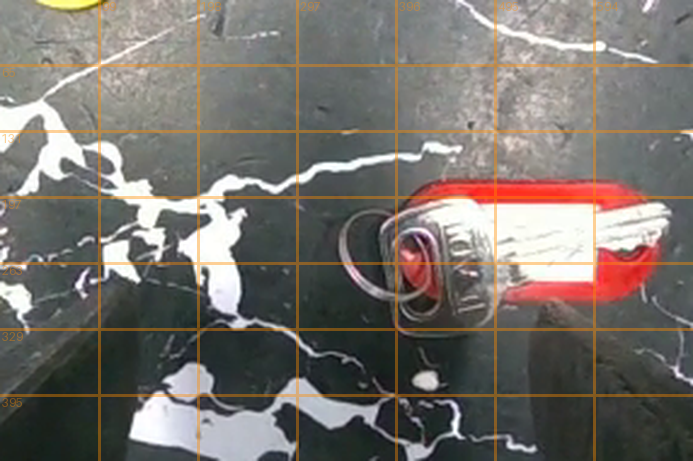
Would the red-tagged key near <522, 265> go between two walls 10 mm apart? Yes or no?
no
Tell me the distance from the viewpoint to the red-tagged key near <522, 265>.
171 mm
